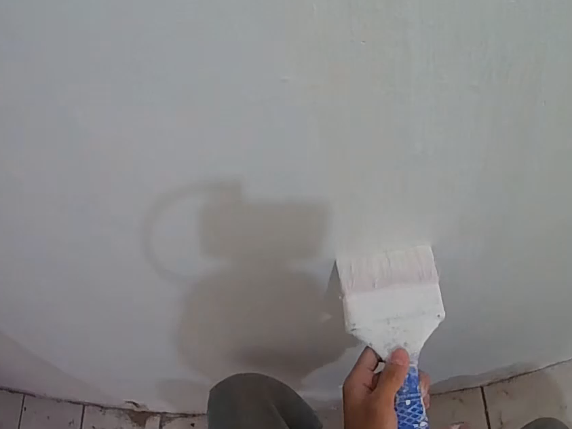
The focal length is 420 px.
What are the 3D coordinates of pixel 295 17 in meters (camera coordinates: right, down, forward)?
(0.005, -0.119, 0.233)

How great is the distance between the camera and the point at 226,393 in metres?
0.61

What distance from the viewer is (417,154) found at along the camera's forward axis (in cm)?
32.7

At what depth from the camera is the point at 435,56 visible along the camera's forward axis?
255 mm

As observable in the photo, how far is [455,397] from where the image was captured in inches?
37.75

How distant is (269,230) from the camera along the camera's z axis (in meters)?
0.41

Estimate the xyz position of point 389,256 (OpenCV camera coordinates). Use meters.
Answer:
(0.107, 0.044, 0.426)

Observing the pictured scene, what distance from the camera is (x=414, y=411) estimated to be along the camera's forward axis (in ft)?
1.07

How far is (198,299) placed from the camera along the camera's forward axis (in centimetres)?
53.6

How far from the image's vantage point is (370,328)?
0.38m

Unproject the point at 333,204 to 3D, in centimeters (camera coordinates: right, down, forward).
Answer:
(4.3, -0.9, 37.5)

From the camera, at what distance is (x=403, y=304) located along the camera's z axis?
384 mm
